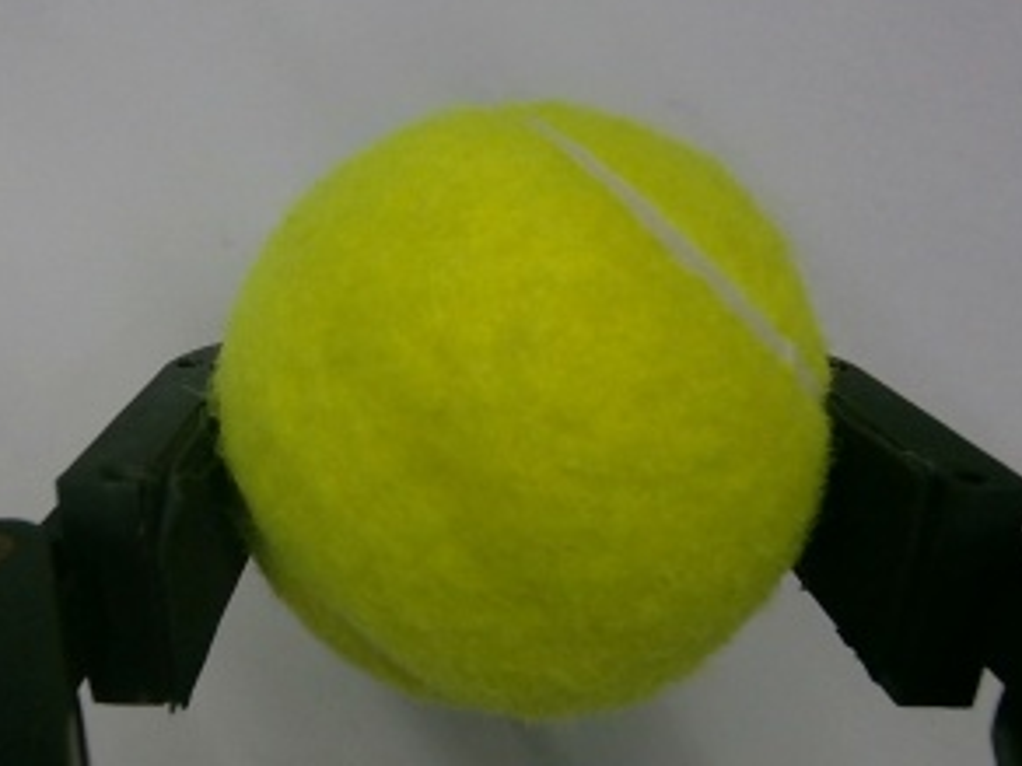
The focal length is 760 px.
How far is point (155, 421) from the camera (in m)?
0.077
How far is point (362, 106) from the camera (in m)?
0.169
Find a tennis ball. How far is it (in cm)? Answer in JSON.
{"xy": [519, 372], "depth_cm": 6.2}
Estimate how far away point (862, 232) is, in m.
0.169
